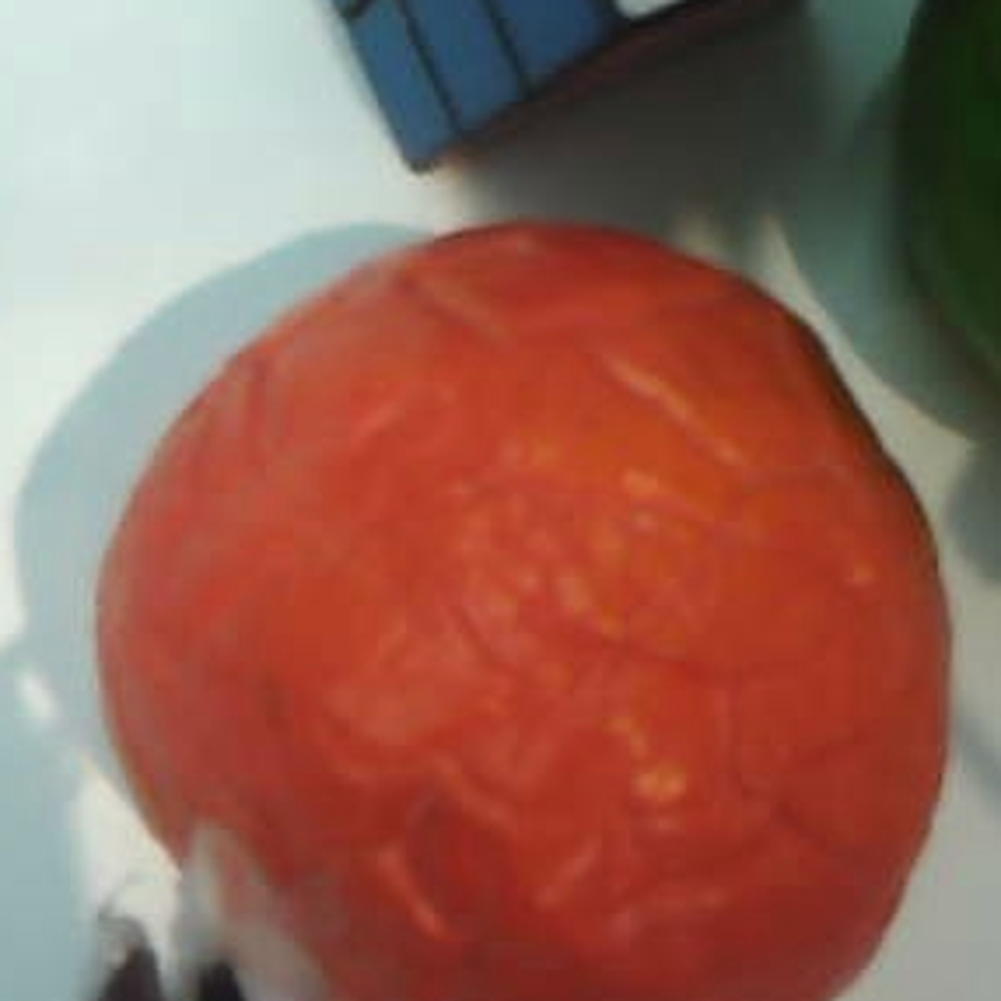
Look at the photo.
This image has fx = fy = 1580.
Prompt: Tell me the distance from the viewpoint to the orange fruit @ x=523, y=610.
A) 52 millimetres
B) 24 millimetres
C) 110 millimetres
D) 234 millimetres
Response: C

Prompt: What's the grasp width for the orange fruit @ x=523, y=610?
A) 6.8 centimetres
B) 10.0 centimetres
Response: A

